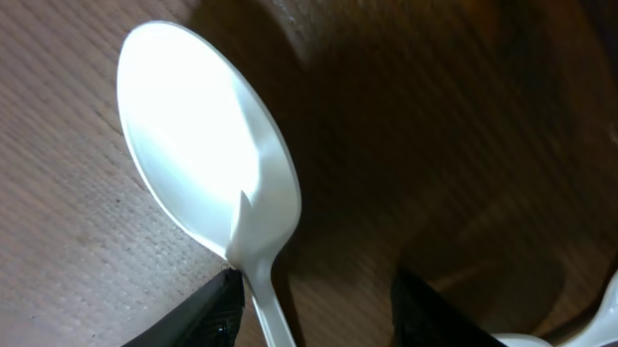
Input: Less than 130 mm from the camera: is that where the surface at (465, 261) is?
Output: yes
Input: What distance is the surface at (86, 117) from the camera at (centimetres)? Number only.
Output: 8.5
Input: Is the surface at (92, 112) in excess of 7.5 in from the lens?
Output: no
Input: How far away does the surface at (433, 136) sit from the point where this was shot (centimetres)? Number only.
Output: 7.7
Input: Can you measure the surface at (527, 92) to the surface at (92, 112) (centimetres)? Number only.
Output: 10.6
